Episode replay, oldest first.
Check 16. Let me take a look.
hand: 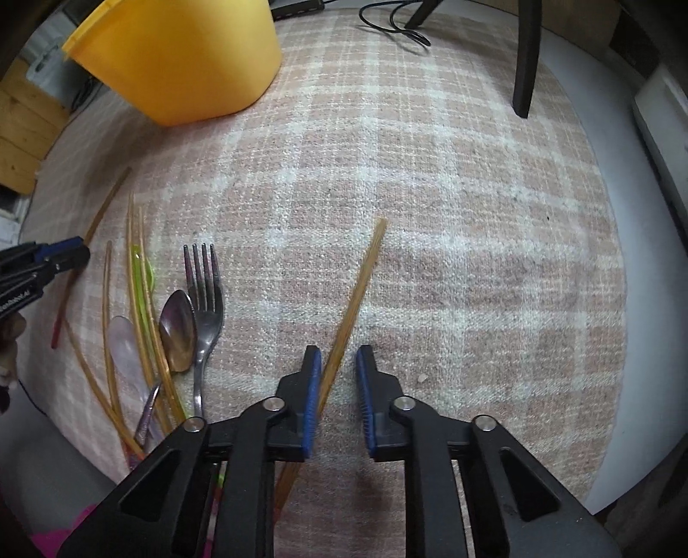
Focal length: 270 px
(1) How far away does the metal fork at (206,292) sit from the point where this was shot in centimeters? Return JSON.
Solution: {"result_cm": 13.8}
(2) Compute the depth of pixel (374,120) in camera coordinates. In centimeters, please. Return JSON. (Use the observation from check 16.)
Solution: {"result_cm": 14.3}
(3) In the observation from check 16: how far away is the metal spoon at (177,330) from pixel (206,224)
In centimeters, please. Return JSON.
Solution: {"result_cm": 6.8}
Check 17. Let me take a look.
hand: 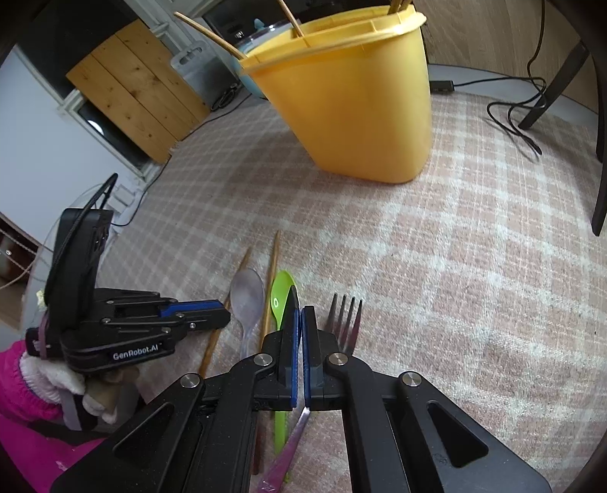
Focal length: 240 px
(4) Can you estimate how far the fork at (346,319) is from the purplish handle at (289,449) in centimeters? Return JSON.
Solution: {"result_cm": 10.8}
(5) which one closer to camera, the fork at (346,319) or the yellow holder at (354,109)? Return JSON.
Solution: {"result": "yellow holder"}
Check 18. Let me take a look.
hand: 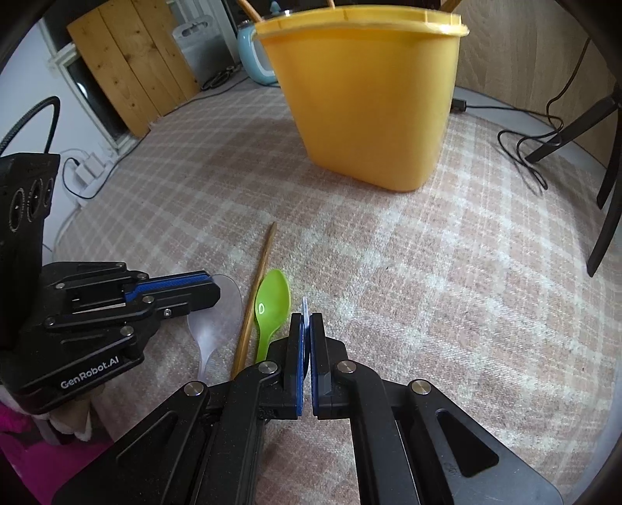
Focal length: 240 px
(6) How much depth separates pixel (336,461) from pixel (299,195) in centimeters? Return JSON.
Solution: {"result_cm": 10.1}
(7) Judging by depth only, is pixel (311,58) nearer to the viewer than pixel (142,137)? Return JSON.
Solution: {"result": true}
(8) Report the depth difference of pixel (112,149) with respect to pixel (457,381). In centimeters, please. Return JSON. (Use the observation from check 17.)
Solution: {"result_cm": 33.2}
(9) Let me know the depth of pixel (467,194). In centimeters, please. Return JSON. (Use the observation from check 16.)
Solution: {"result_cm": 13.1}
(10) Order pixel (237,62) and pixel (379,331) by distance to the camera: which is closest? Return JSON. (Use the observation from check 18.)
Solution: {"result": "pixel (379,331)"}
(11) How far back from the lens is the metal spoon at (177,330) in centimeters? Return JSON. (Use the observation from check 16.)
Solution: {"result_cm": 12.6}
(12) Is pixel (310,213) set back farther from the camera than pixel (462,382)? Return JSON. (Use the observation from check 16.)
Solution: {"result": true}
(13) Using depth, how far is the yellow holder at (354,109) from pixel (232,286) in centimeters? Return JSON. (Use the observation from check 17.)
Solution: {"result_cm": 18.5}
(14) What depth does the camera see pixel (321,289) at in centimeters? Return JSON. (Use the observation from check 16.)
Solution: {"result_cm": 13.4}
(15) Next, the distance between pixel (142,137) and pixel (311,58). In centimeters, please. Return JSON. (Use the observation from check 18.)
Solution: {"result_cm": 56.1}
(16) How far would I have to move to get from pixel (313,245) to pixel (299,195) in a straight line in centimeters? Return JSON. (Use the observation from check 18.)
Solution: {"result_cm": 5.3}
